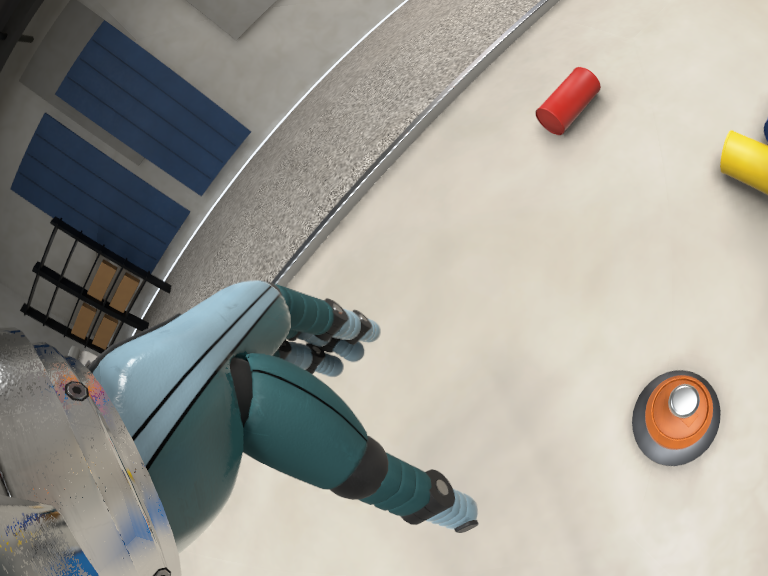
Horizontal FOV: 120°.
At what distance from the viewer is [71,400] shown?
0.04 m

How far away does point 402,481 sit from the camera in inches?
3.61

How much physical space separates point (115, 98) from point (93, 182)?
1446 millimetres

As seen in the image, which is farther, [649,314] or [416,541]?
[416,541]

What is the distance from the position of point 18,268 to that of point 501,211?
8248 mm

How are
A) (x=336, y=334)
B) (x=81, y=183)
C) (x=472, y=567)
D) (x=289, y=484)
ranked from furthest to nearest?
(x=81, y=183) > (x=289, y=484) > (x=472, y=567) > (x=336, y=334)

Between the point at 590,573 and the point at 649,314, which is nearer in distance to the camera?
the point at 590,573

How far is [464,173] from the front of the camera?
2.195ft

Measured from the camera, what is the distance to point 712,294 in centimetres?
29.8

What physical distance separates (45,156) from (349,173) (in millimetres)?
5532

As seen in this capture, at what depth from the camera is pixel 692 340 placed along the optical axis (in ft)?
0.98

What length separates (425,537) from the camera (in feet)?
1.28

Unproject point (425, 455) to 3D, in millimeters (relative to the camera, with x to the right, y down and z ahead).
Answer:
(55, 224, 454)

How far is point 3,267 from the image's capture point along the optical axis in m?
4.35

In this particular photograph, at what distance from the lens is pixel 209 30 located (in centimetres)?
434.9

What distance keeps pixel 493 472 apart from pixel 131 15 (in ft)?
22.43

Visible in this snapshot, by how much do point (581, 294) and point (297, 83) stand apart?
6.36 metres

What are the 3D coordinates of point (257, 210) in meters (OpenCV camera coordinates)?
(-1.458, -0.894, 4.001)

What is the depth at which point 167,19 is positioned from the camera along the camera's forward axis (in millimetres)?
3938

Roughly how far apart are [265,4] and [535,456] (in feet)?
21.54

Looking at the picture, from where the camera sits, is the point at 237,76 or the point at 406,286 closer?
the point at 406,286

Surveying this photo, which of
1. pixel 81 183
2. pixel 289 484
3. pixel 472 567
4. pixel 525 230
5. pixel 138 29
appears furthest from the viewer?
pixel 81 183

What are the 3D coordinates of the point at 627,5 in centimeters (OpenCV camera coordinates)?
(60.0, -69.6, 57.0)
